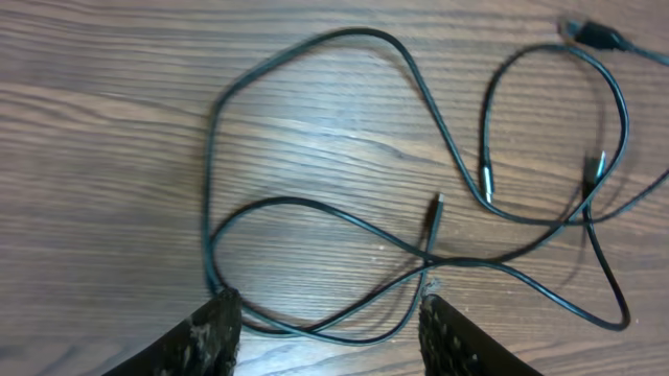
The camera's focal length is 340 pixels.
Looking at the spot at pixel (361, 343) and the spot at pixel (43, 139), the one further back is the spot at pixel (361, 343).
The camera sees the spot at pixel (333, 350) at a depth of 26.3cm.
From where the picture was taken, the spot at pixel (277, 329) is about 25.1cm away.
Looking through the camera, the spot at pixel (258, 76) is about 22.6cm away.
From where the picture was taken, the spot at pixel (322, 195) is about 24.6cm away.
